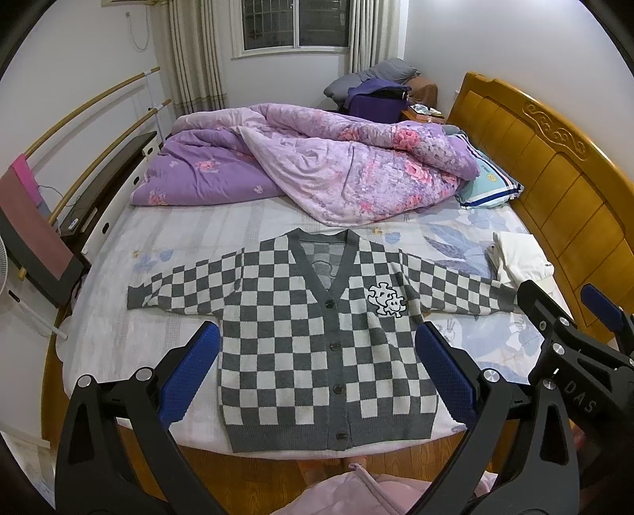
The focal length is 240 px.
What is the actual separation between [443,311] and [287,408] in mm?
521

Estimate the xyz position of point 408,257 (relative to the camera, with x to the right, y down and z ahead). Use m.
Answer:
(0.315, -0.002, 0.778)

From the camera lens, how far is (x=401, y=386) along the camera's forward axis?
0.51m

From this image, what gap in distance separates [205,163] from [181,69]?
7.793 feet

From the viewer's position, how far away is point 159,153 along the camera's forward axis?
1.09m

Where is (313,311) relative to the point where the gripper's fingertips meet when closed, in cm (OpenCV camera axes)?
(-0.4, 11.0, 52.4)

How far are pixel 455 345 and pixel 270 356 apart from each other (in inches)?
20.58

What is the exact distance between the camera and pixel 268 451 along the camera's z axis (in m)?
0.43

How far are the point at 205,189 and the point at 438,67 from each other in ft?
7.76

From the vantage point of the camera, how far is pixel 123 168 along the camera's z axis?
1.49 meters

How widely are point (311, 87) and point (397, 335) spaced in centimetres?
305.6

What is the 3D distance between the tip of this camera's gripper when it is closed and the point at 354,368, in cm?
49.9

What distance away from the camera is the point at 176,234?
0.84 meters

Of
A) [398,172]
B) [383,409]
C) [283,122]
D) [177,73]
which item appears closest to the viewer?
[383,409]

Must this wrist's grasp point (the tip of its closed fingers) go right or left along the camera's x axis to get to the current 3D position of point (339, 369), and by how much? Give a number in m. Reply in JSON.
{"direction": "right", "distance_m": 0.062}

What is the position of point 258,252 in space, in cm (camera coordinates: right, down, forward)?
(-18.3, -2.0, 77.7)

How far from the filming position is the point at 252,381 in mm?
531

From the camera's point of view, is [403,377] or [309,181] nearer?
[403,377]

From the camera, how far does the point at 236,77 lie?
229.9 cm

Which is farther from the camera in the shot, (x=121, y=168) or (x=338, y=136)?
(x=121, y=168)

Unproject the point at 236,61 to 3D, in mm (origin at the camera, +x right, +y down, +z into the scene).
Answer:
(-959, -2408, 2136)

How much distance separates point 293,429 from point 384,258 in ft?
1.90

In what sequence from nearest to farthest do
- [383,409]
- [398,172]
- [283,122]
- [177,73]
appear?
[383,409] → [398,172] → [283,122] → [177,73]

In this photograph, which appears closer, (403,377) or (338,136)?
(403,377)

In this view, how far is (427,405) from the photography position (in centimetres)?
48.4

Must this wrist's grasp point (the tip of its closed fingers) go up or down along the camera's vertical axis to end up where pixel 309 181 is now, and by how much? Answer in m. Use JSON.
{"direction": "up", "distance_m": 0.332}

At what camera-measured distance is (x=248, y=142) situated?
0.98 m
